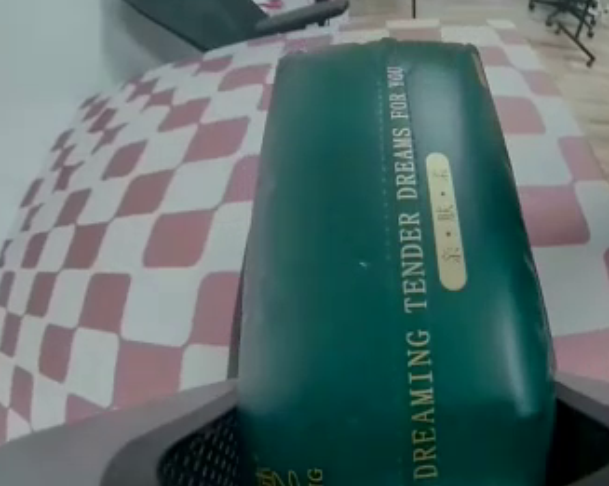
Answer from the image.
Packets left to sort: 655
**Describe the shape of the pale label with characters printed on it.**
A long rounded rectangle

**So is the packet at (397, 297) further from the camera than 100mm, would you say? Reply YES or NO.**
NO

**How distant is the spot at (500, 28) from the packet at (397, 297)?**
529mm

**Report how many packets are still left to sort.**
655 packets

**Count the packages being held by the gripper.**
There is one package in the gripper.

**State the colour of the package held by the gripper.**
The package is dark green.

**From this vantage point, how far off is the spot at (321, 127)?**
100mm

